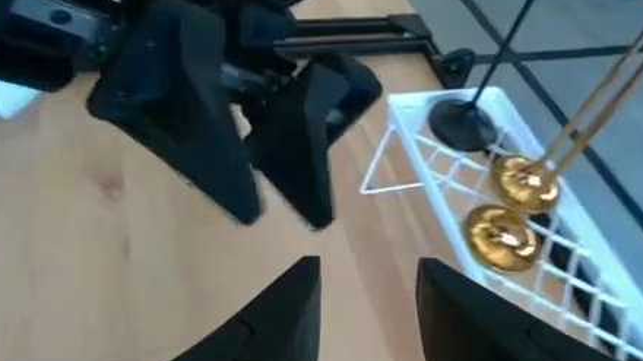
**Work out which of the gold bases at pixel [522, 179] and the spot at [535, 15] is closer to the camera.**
The gold bases at pixel [522, 179] is closer.

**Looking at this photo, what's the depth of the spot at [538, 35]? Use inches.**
Maybe 99.9 in.

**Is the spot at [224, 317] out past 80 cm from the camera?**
no

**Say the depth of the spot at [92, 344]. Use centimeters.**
43.7 cm.

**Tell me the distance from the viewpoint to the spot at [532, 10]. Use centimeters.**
That's 268.9 cm.

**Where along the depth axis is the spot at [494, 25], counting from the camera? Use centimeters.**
The camera is 252.8 cm from the spot at [494, 25].

